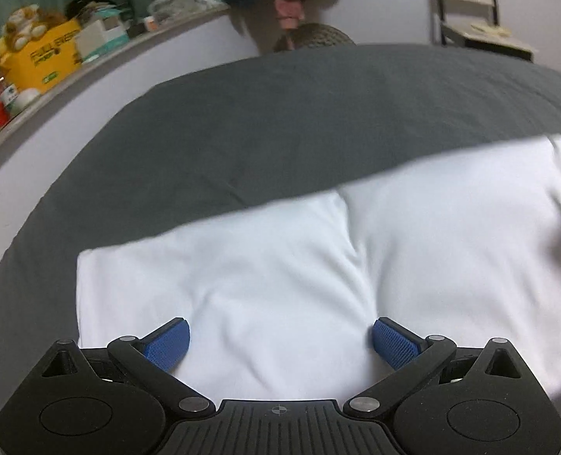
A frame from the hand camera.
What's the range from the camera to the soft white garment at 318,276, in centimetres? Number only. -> 15.9
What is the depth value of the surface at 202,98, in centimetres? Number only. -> 47.4
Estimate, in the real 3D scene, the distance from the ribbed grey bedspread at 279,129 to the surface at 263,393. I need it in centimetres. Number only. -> 27.9
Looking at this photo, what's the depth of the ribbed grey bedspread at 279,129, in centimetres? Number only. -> 32.5
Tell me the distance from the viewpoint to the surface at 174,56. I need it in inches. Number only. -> 33.1
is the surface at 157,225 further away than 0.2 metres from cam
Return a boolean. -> true
